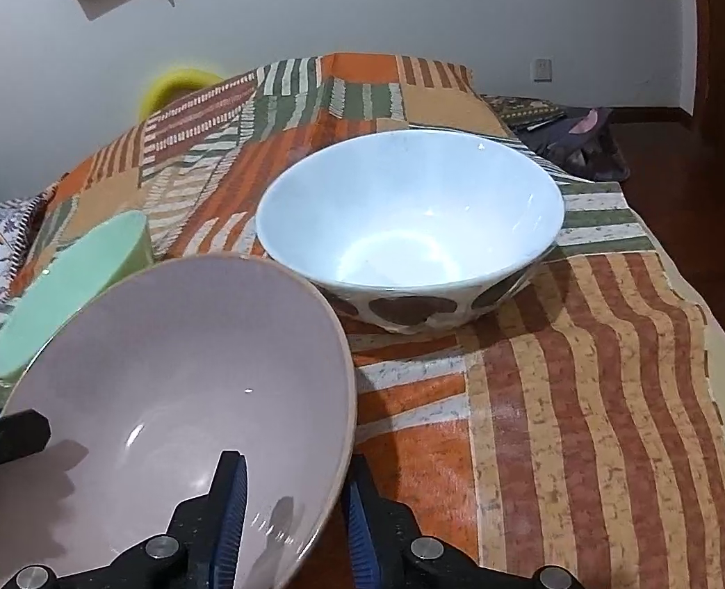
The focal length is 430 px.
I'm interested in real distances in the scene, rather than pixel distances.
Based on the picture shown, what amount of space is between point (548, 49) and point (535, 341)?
5.425ft

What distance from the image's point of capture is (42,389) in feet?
0.497

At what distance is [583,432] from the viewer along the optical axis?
145 mm

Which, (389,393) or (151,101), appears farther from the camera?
(151,101)

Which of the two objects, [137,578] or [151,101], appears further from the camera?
[151,101]

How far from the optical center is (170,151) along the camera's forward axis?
0.580 meters

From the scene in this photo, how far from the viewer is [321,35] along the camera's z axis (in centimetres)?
120.4

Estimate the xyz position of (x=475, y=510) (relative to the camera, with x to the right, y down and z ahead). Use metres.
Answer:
(0.042, 0.072, 0.132)

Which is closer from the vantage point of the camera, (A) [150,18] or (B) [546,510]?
(B) [546,510]

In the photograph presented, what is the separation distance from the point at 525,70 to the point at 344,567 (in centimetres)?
171.5

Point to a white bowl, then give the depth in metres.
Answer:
(410, 230), 0.255 metres

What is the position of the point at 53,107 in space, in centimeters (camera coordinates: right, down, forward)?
(-99.5, -70.0, 108.8)

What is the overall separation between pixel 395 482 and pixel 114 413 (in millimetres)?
129

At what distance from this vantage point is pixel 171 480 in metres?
0.153

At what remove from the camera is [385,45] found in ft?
4.154

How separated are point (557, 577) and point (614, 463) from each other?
94 mm

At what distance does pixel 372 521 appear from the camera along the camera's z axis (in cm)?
8.4

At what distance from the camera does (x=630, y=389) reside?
0.157 metres
